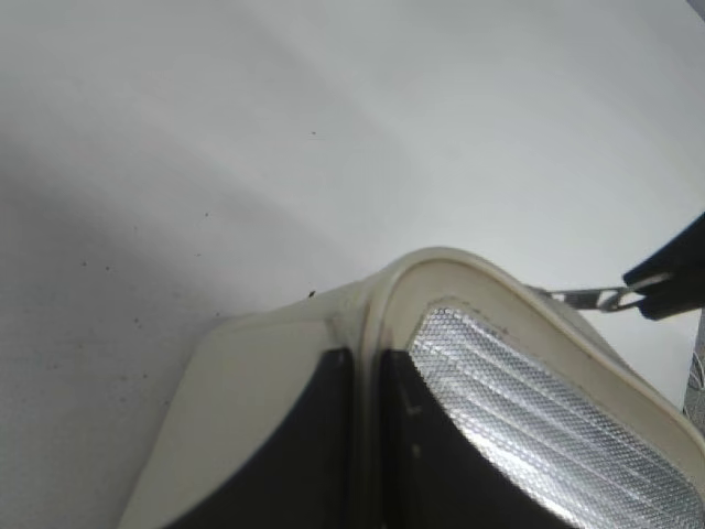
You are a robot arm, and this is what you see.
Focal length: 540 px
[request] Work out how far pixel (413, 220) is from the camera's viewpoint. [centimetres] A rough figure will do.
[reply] around 32 centimetres
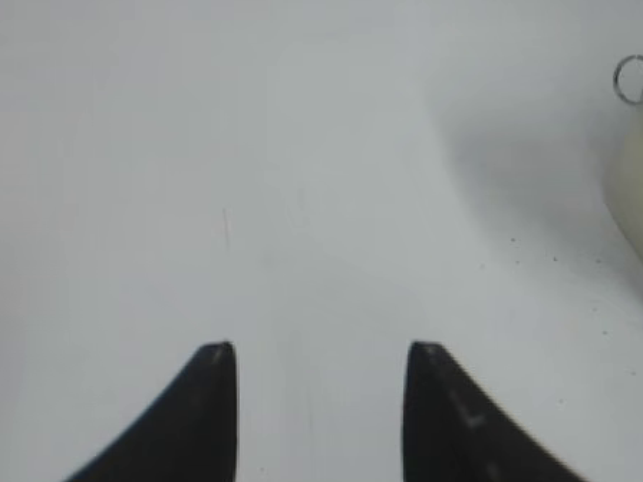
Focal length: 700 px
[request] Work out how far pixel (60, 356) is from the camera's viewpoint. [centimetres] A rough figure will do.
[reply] around 42 centimetres
